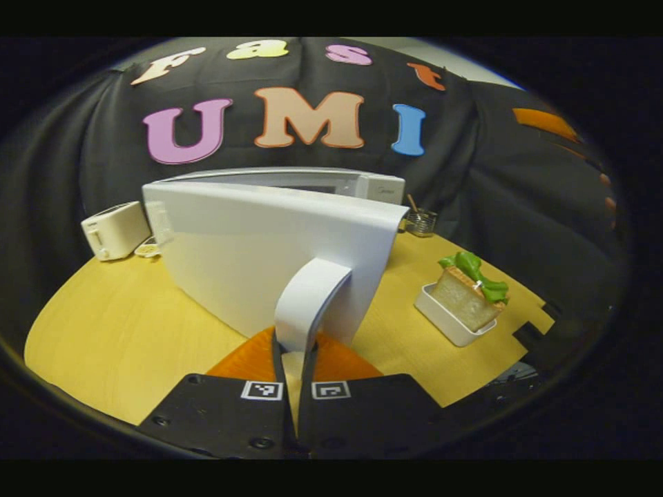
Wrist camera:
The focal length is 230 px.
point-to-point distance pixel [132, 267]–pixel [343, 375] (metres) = 0.574
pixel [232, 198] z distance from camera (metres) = 0.133
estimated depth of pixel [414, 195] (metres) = 0.841
